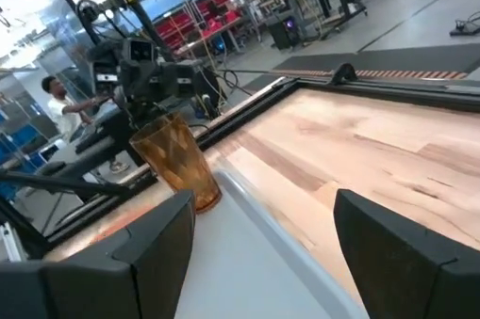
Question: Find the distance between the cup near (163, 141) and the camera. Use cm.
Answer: 44.4 cm.

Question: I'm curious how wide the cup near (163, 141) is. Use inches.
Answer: 2.8 in.

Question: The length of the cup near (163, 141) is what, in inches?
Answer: 6.7 in.

